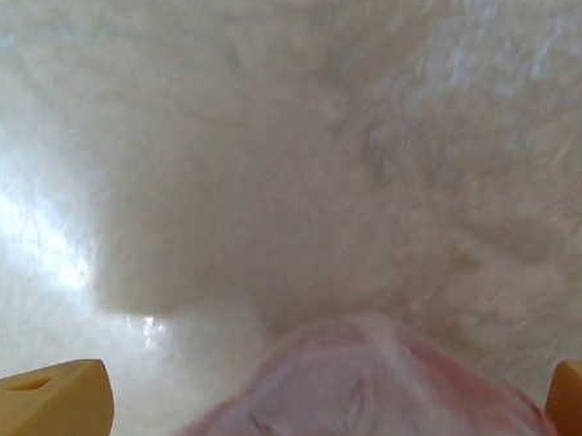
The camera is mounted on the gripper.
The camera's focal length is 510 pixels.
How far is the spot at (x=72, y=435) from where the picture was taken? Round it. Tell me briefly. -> Relative to the camera, the spot at (x=72, y=435) sits at a depth of 0.09 m.
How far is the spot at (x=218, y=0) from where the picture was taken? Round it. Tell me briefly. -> Relative to the camera, the spot at (x=218, y=0) sits at a depth of 0.09 m.
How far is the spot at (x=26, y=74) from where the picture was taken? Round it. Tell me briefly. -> Relative to the camera, the spot at (x=26, y=74) sits at a depth of 0.09 m.
